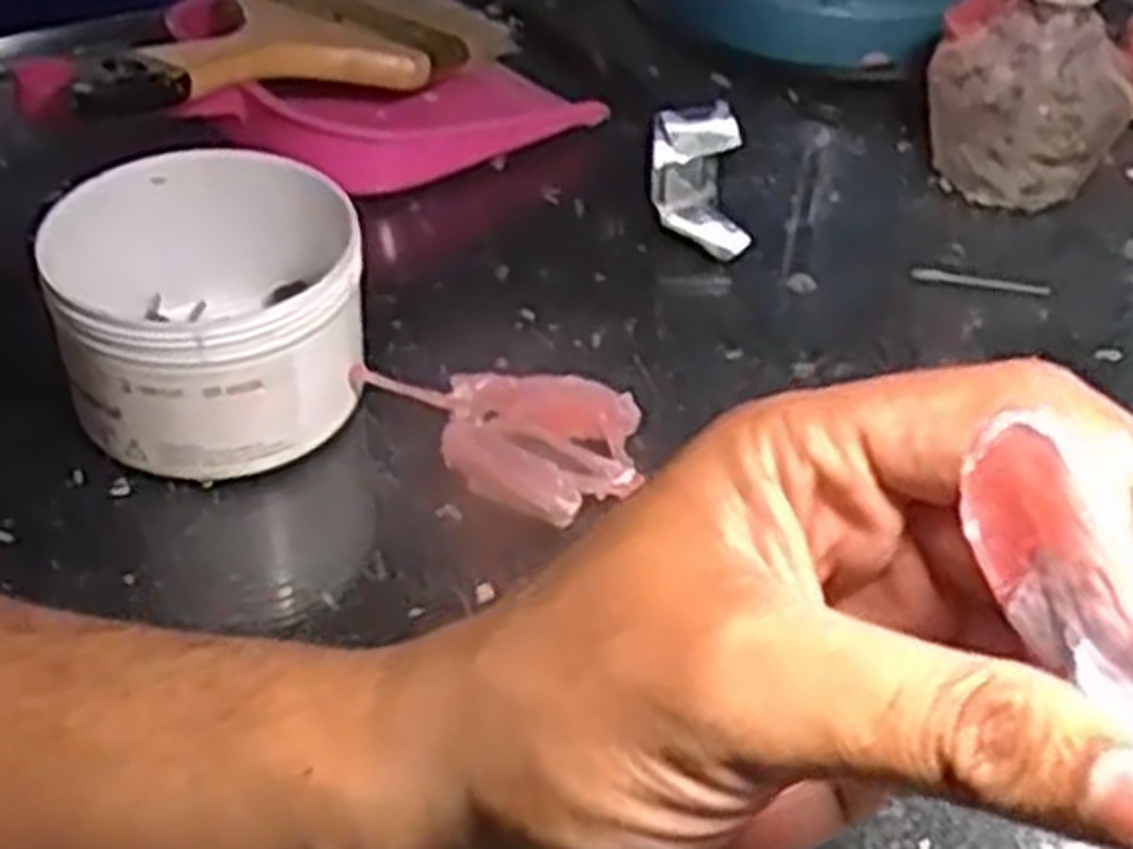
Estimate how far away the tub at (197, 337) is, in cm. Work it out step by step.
Edge pixels: (202, 149), (202, 483)
Real size ≈ 10.3 cm
Apparent size = 483 − 149 = 334 px
Focal length ≈ 1400 px
Distance = focal length × real size / apparent size = 1400 × 10.3 / 334 = 43.2 cm
